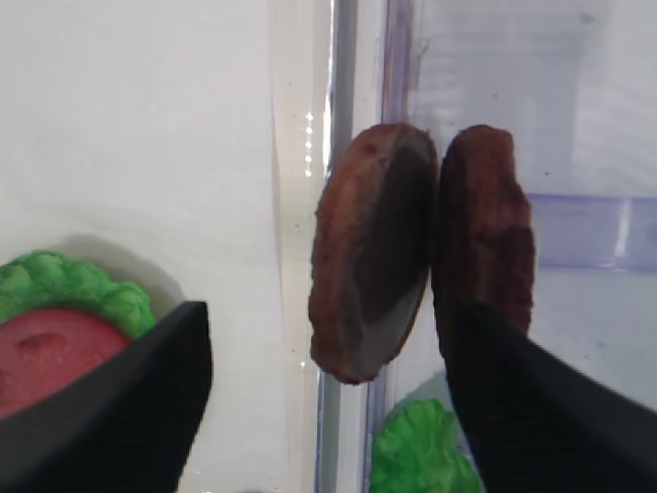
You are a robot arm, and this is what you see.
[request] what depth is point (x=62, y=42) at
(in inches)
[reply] ~8 inches
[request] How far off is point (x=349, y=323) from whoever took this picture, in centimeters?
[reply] ~15 centimeters
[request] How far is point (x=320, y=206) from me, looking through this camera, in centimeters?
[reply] ~15 centimeters
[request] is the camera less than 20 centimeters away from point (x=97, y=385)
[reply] yes
